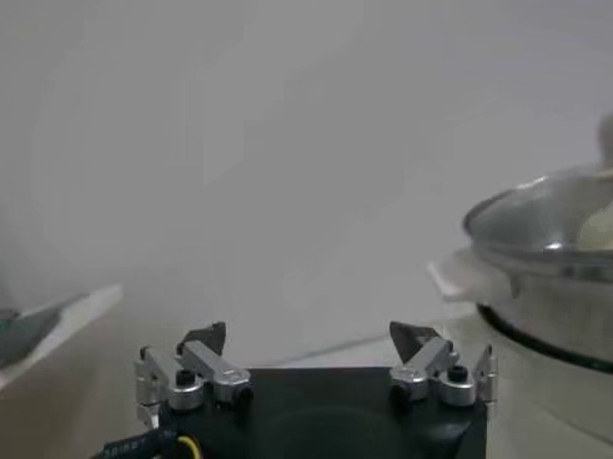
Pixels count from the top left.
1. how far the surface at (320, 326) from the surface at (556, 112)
0.469 m.
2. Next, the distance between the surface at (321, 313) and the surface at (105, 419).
0.445 m.
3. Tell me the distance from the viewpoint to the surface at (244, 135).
0.622 m.
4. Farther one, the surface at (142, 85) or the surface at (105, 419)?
The surface at (105, 419).
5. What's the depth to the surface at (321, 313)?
0.668 m.
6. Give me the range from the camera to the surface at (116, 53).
0.609 m.
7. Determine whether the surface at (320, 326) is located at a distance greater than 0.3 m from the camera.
Yes.
